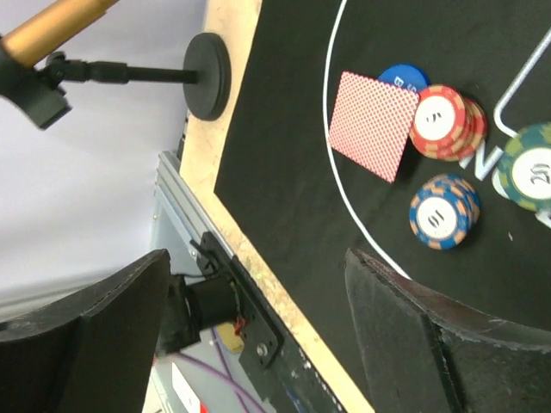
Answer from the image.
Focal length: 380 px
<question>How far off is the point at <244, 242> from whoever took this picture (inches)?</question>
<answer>Around 18.7 in.</answer>
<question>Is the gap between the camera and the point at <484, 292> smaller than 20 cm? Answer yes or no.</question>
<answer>no</answer>
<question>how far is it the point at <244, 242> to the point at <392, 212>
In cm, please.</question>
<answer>It comes to 22.5 cm.</answer>
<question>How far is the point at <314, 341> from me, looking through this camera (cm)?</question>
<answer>It's 39.2 cm away.</answer>
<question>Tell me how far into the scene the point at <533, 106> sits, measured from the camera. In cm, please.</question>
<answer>I'd estimate 21.4 cm.</answer>
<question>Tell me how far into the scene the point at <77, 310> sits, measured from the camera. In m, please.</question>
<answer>Close to 0.083 m.</answer>
